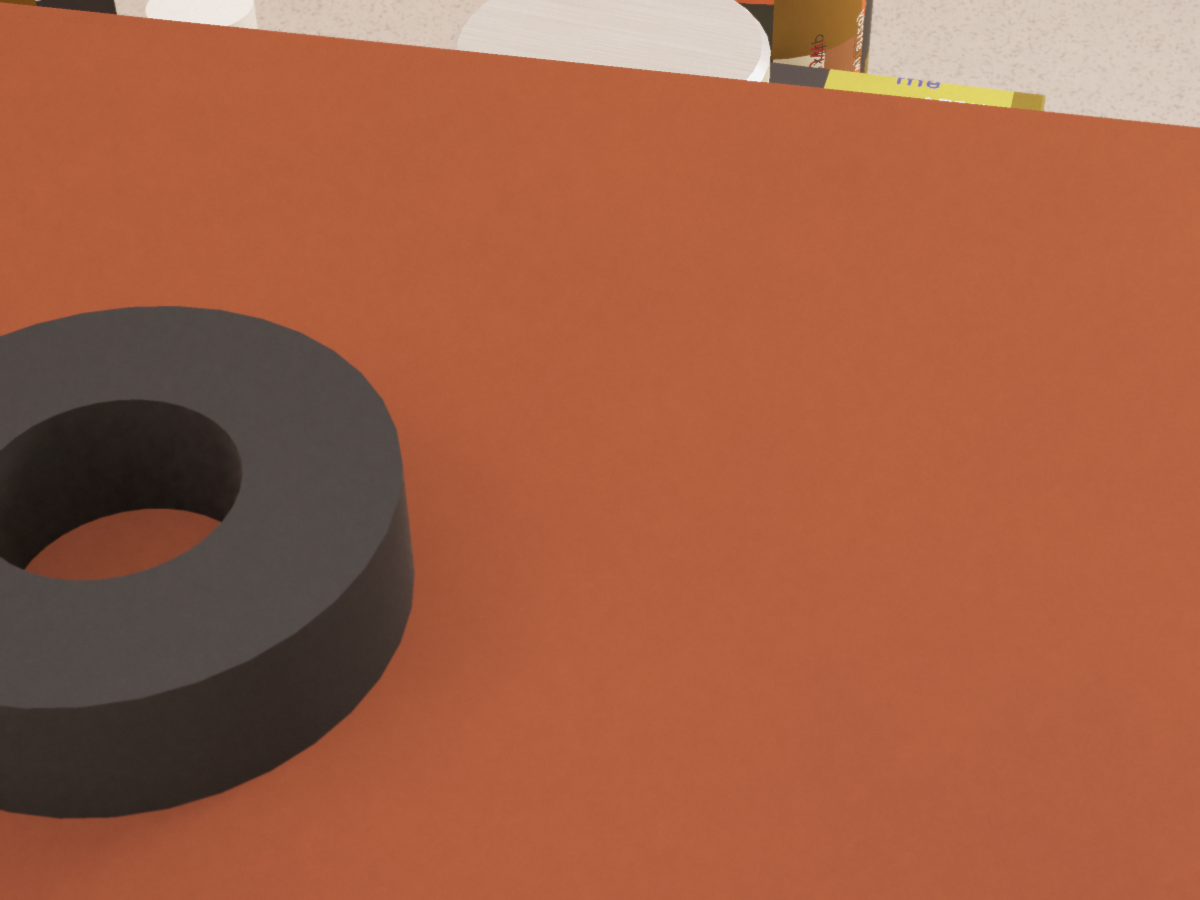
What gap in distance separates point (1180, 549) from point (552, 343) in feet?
0.303

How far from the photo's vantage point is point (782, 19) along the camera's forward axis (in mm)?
603

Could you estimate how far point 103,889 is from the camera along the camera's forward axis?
0.223m

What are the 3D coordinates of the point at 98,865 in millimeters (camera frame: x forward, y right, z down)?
(225, -56, 46)

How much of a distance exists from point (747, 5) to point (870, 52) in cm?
142.7

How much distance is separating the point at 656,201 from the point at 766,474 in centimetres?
6.5

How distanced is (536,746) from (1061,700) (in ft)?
0.205

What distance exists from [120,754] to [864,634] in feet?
0.295

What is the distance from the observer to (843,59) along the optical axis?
2.042 feet

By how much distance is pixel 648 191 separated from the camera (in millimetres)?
321

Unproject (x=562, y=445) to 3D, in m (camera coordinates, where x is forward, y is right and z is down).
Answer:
(0.276, -0.005, -0.001)

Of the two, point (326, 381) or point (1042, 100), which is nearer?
point (326, 381)

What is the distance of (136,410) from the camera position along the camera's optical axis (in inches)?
10.12

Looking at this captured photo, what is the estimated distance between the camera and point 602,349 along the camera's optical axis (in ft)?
0.958

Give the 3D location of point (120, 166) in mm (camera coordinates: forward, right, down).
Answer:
(329, -78, -46)

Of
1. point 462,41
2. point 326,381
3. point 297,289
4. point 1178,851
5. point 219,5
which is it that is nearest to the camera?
point 1178,851

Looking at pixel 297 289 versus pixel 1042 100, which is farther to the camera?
pixel 1042 100

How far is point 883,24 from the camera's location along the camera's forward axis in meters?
2.026

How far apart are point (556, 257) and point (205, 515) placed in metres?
0.072

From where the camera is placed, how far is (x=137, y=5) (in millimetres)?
2081

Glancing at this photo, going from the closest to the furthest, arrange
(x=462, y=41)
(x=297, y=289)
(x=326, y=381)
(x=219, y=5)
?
1. (x=326, y=381)
2. (x=297, y=289)
3. (x=462, y=41)
4. (x=219, y=5)

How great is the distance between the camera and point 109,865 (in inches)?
8.87

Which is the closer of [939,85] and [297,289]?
[297,289]
